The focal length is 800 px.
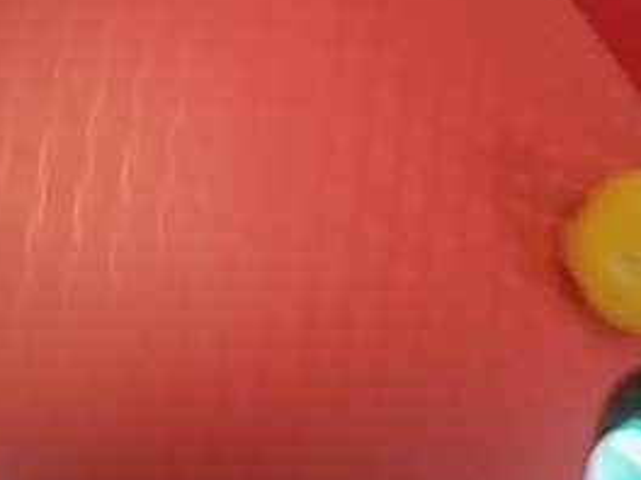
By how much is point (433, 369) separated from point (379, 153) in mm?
49

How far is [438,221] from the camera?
7.17 inches

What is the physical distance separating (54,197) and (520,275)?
0.343 ft

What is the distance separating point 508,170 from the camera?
187mm

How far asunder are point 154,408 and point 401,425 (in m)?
0.053

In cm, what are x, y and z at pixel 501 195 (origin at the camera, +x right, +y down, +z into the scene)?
(4.2, -1.0, 18.6)

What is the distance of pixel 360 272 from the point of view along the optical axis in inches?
6.97

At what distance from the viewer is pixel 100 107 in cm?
16.8

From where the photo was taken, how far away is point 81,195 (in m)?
0.165

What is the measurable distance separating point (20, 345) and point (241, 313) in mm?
45

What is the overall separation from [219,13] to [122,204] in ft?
0.157

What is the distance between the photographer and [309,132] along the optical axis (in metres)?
0.178

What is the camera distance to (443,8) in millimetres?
188

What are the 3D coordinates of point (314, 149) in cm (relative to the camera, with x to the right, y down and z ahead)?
(-0.1, -2.0, 17.8)

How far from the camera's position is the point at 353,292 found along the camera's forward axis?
0.578 ft

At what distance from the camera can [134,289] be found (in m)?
0.166

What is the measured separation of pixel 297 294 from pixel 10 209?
6.2 cm

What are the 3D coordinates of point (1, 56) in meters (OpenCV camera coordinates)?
(-0.067, -0.038, 0.164)
